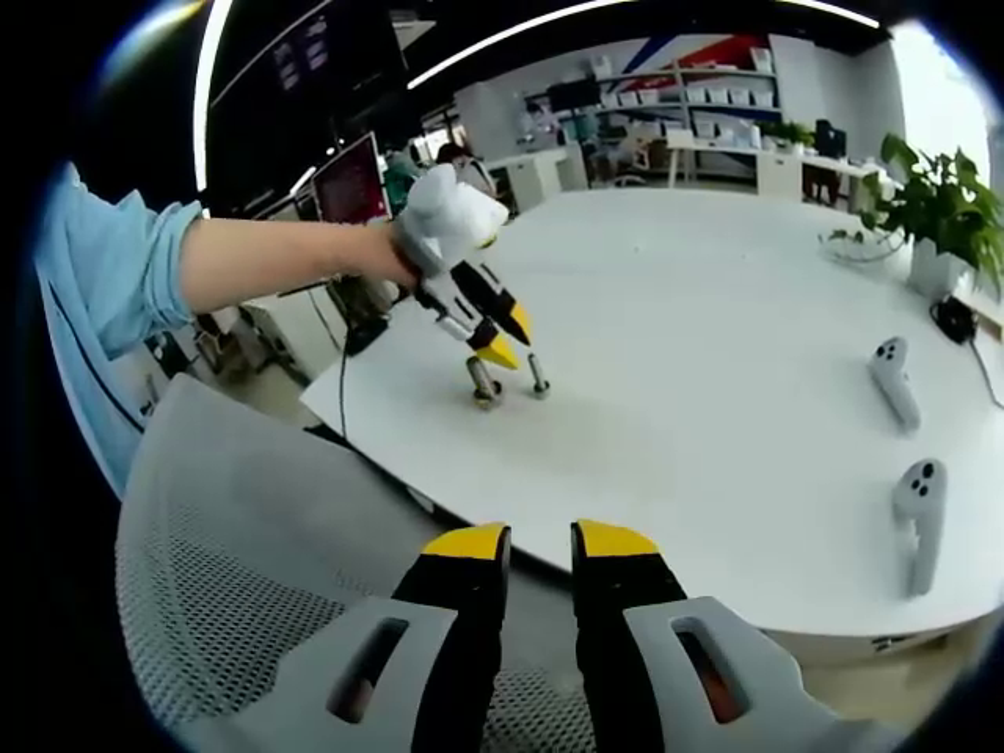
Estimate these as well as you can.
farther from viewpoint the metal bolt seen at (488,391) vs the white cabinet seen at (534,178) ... the white cabinet
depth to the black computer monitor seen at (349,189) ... 71.0 centimetres
